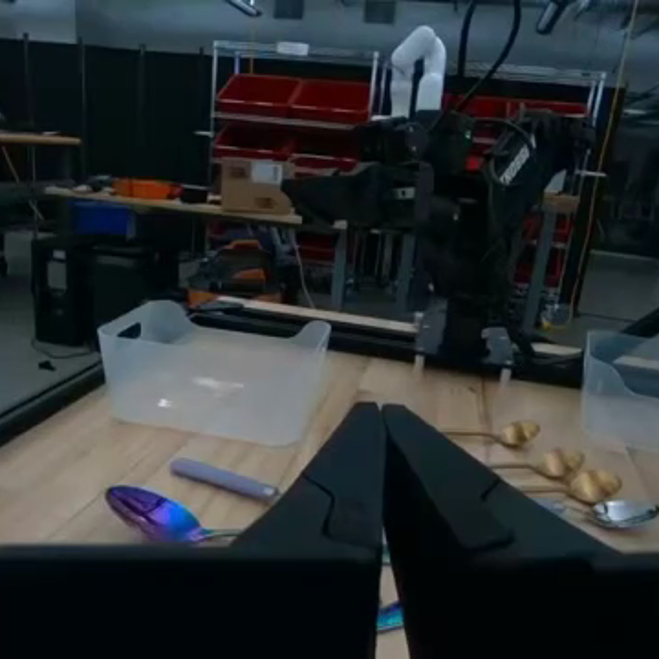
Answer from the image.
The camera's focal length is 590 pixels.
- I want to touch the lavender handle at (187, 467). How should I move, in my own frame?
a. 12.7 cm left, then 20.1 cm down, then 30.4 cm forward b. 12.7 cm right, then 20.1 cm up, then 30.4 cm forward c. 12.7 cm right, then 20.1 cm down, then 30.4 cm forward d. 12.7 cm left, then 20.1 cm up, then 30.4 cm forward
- a
